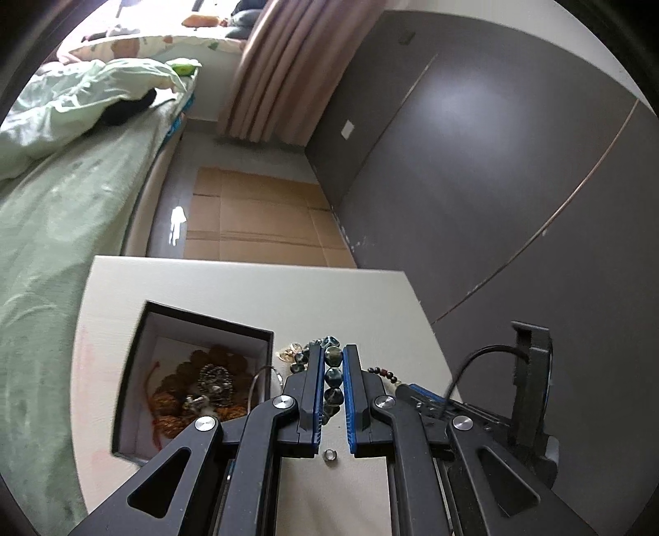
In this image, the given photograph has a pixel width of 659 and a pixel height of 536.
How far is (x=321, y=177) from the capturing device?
52.18 inches

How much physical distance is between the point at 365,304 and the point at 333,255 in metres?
0.727

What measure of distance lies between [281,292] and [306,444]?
221 millimetres

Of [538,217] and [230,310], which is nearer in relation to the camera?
[230,310]

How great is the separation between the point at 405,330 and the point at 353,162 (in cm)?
98.1

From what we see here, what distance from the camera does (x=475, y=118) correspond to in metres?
0.542

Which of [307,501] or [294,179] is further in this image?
[294,179]

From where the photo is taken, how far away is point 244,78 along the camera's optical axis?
92.9 cm

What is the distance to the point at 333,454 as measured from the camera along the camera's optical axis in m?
0.192

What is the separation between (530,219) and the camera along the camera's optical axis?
0.455 m

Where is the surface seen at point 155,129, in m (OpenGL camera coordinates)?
(-0.425, 0.381, -0.414)

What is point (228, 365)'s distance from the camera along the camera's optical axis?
0.190 m

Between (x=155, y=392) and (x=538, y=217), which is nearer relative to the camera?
(x=155, y=392)

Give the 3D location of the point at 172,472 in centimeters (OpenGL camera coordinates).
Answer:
(-4.3, -5.1, -4.5)

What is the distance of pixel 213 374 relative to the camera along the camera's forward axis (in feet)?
0.580

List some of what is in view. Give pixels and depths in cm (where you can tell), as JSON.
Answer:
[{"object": "small silver ring", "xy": [330, 454]}, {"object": "dark green bead bracelet", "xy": [333, 377]}, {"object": "black jewelry box", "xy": [197, 383], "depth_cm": 16.6}]

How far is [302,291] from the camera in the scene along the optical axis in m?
0.289

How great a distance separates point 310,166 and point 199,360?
1.499 m
